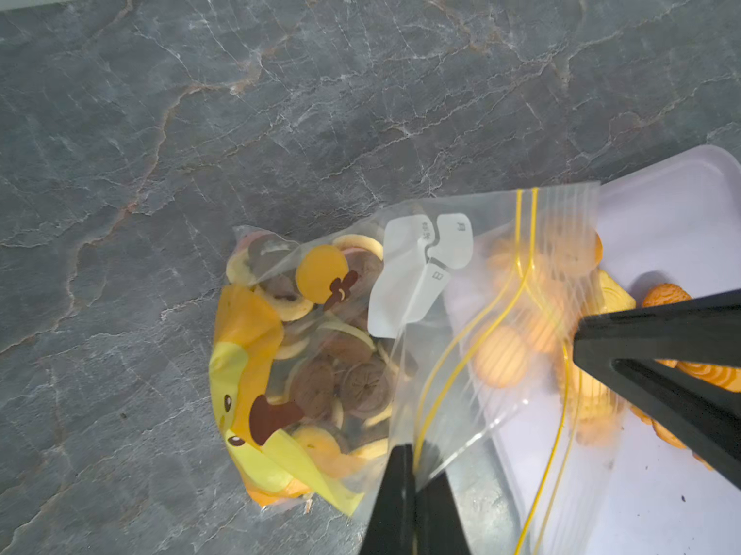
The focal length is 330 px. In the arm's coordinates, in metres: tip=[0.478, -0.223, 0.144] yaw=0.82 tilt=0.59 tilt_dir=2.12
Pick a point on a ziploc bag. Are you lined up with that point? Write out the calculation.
Ziploc bag: pixel (308, 429)
Where the gripper would land: (389, 407)
Error right in the image ≈ -0.036 m
Error up in the image ≈ -0.007 m
Image right, in the arm's axes = (cos(yaw), sin(yaw)) = (cos(0.82), sin(0.82)) = (0.682, 0.731)
Image up, in the arm's axes = (-sin(yaw), cos(yaw)) = (-0.731, 0.682)
Move = error right × image right + error up × image up = -0.036 × (0.682, 0.731) + (-0.007) × (-0.731, 0.682) = (-0.019, -0.031) m
Target = tip + move = (0.478, -0.223) + (-0.019, -0.031) = (0.459, -0.254) m
Distance to move = √((-0.019)² + (-0.031)²) = 0.036 m
Lined up (within 0.02 m)? 0.036 ≥ 0.02, so no
